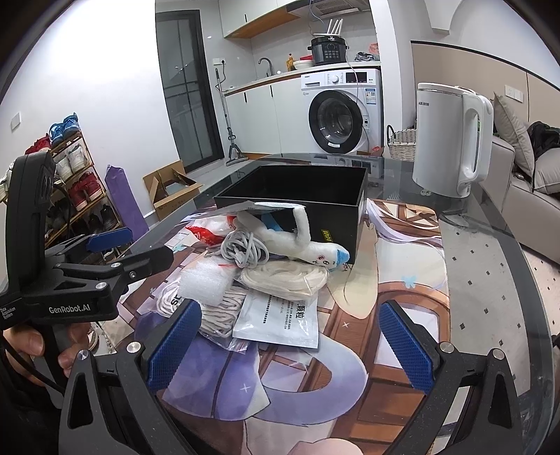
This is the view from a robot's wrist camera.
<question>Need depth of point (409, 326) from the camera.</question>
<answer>79mm</answer>
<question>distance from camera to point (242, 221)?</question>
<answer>193mm</answer>
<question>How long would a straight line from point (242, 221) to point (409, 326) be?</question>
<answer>160mm</answer>
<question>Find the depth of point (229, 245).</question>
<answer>224mm</answer>
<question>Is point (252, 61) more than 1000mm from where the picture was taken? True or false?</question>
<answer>true</answer>
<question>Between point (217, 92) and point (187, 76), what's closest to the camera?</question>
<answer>point (187, 76)</answer>
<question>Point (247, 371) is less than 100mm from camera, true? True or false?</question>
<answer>false</answer>
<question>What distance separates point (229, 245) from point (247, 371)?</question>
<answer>129mm</answer>
